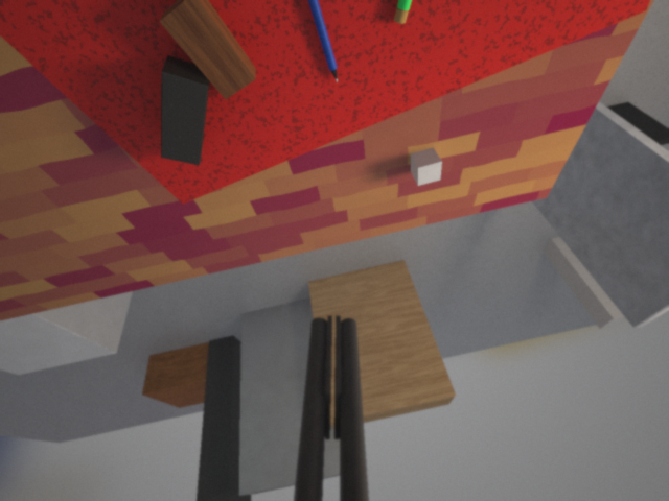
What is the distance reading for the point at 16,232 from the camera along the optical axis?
0.406 m

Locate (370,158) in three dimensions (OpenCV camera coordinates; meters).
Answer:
(0.047, -0.121, 0.409)

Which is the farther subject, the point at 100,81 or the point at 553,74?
the point at 553,74

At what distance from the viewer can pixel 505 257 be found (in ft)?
8.094

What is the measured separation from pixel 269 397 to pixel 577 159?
82.41 inches

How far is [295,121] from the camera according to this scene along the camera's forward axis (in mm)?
352

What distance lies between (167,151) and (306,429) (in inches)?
12.76

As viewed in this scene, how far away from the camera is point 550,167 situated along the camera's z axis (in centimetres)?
47.9

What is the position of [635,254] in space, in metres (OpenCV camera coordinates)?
(1.059, 0.013, 1.103)

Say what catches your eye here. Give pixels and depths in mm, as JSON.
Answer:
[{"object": "pen", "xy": [323, 37], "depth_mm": 285}, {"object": "cube", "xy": [425, 166], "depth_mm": 396}, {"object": "block", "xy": [209, 45], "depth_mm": 261}]

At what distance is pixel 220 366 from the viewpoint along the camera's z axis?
2.574 metres

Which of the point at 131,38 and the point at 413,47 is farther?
the point at 413,47

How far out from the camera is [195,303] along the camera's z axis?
2.236 meters

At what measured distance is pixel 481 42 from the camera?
1.047 ft

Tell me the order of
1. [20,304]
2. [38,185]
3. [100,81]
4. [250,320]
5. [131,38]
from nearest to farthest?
[131,38] → [100,81] → [38,185] → [20,304] → [250,320]

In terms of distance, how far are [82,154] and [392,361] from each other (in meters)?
1.789

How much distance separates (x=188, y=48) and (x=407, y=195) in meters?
0.327

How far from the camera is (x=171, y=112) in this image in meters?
0.286
